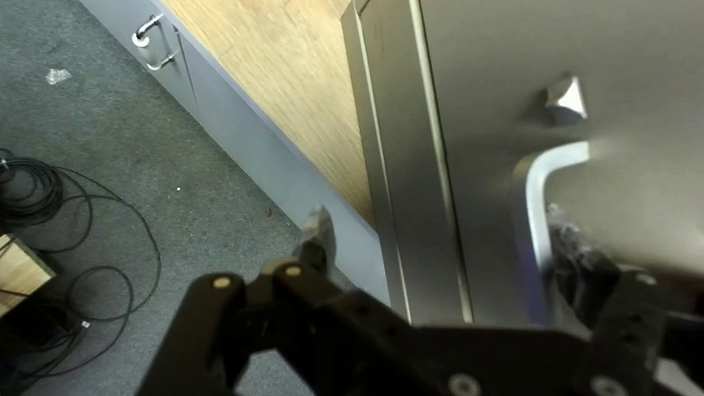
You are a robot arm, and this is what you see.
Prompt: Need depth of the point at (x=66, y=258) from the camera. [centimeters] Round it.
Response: I'd estimate 106 cm.

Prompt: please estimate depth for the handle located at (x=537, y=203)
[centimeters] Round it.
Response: It's 15 cm away.

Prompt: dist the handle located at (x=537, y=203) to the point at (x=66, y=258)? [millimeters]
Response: Best guess: 1246 mm.

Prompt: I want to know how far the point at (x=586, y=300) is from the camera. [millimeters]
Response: Looks like 132 mm.

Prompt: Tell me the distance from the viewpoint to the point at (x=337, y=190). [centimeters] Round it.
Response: Close to 36 cm.

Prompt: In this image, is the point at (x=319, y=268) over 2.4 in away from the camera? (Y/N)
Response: Y

